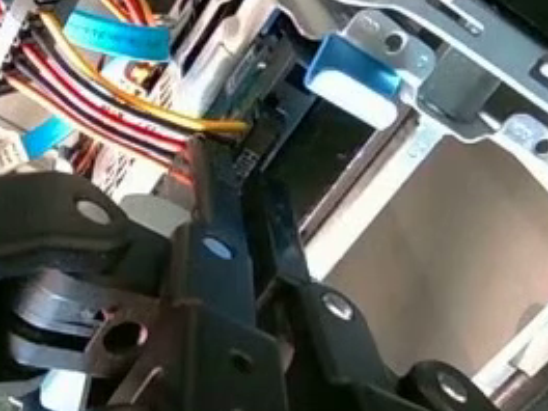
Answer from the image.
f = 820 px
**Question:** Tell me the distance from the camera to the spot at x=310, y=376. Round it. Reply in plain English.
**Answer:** The distance between the camera and the spot at x=310, y=376 comes out to 11 cm.

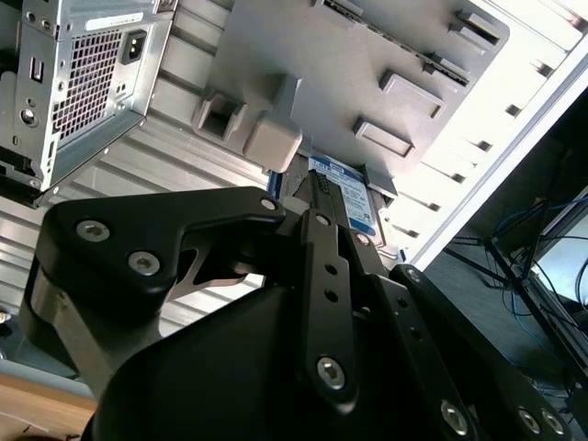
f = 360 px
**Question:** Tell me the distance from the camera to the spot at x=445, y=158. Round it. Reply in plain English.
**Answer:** The distance between the camera and the spot at x=445, y=158 comes out to 36 cm.

